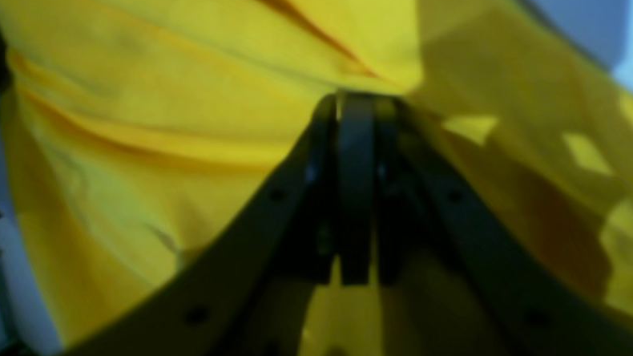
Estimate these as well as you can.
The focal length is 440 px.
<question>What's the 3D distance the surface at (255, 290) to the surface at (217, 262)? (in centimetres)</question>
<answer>~0.9cm</answer>
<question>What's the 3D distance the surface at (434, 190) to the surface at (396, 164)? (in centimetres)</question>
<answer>~1.3cm</answer>
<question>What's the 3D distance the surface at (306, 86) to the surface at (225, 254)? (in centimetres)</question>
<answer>~7.2cm</answer>
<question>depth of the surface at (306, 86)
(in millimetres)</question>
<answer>~131mm</answer>
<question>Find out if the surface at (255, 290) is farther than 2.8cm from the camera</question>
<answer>Yes</answer>
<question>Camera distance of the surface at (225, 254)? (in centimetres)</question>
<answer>~7.2cm</answer>
